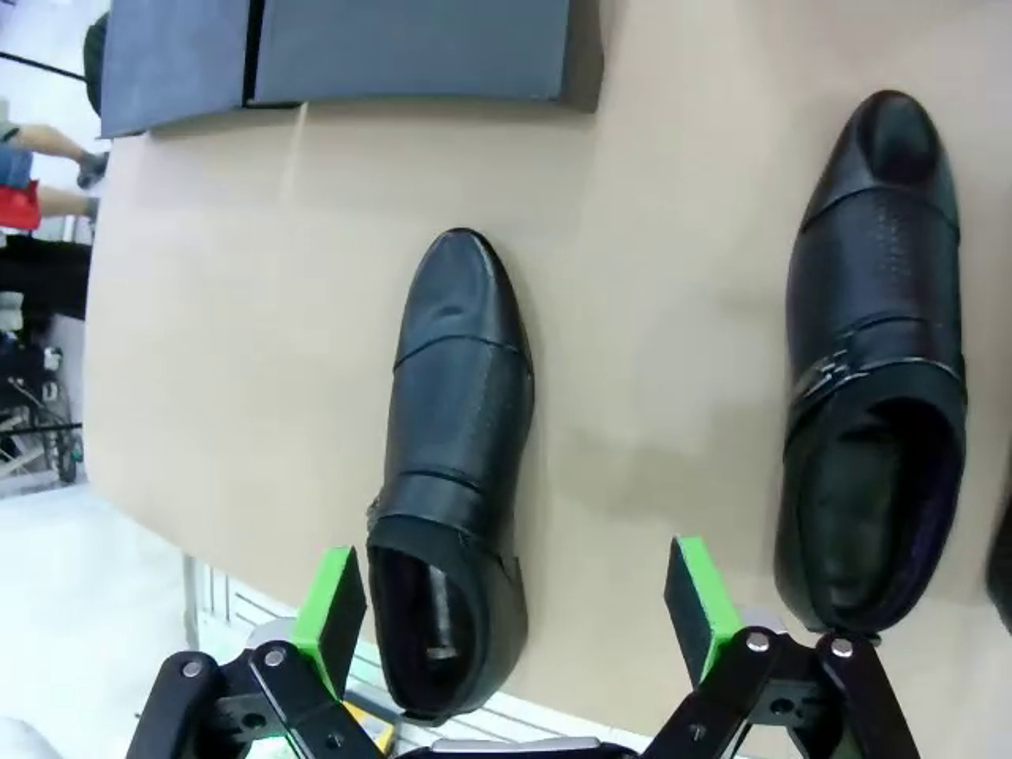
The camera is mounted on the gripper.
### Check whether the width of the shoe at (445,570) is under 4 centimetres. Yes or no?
no

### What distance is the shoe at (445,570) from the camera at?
25.2 centimetres

